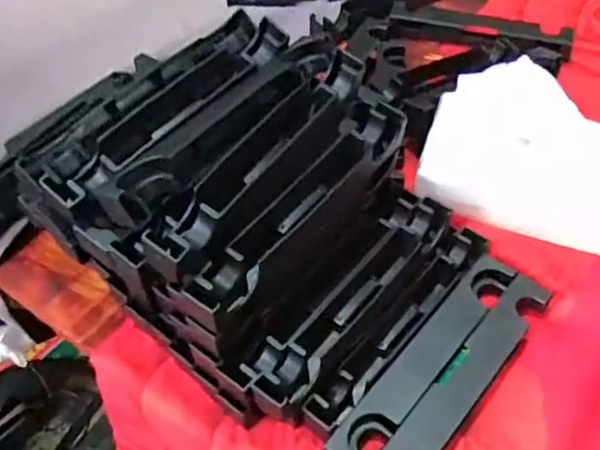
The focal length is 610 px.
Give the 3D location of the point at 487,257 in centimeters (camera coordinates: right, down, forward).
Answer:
(14.1, 2.5, 45.2)

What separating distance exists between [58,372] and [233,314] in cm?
66.3

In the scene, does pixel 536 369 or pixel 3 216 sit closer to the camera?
pixel 536 369

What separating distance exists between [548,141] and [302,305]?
0.750ft

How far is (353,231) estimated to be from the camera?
44.6 centimetres

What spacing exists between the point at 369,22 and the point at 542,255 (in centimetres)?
32.8

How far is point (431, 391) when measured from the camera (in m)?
0.40

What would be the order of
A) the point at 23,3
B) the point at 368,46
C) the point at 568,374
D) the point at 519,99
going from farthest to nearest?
the point at 23,3 > the point at 368,46 > the point at 519,99 > the point at 568,374

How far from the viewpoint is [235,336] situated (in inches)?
14.94

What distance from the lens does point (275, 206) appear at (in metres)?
0.38

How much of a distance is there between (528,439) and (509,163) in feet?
0.68

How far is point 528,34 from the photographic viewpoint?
0.65 meters

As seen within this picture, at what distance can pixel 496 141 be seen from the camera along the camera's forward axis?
466 mm

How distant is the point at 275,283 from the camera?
15.75 inches

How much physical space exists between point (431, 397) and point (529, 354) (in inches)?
3.34

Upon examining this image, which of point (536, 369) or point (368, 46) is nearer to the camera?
point (536, 369)

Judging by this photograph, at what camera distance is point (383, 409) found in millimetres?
388

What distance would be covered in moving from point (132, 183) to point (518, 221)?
0.30 metres

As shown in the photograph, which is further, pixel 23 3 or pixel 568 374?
pixel 23 3

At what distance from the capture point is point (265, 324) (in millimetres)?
394

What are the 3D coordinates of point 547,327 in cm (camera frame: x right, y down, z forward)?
(18.1, 7.5, 43.4)

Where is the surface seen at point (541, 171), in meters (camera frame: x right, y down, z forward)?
(0.188, -0.042, 0.470)

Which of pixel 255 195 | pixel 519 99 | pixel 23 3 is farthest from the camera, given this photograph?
pixel 23 3
